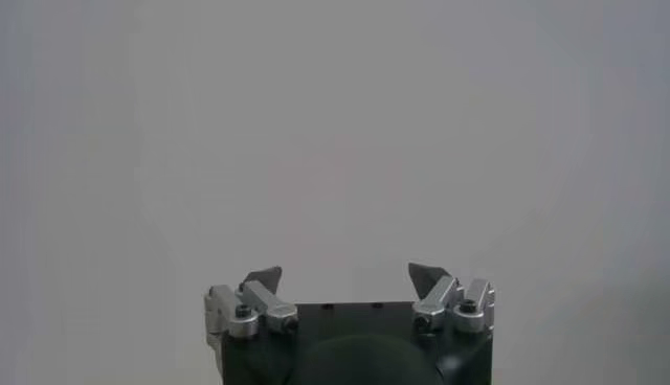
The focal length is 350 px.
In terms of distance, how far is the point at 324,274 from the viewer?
1.417ft

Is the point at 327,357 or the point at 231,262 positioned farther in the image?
the point at 231,262

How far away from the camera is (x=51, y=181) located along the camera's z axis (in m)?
0.412

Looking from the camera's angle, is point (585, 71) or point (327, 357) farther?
point (585, 71)

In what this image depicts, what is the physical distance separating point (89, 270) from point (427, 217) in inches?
16.55

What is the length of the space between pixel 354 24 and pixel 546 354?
48.4cm

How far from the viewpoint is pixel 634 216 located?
472 mm

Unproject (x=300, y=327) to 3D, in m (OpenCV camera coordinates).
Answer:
(-0.016, 0.056, 0.150)

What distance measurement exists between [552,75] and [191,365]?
0.597 meters

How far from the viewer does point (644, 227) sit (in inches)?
18.47

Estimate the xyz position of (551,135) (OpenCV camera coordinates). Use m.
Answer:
(0.290, -0.086, 0.464)

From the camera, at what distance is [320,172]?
434 mm

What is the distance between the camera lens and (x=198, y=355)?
41.6 centimetres

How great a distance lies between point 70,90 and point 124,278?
238 mm

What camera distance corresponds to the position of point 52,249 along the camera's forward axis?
408 millimetres

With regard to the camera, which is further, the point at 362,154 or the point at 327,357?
the point at 362,154

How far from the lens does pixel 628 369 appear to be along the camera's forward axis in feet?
1.396

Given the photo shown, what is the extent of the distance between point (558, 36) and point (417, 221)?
31.7cm

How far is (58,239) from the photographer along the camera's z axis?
409 mm

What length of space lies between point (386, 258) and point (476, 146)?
0.189 meters

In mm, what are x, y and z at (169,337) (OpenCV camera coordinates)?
(-205, 168, 416)
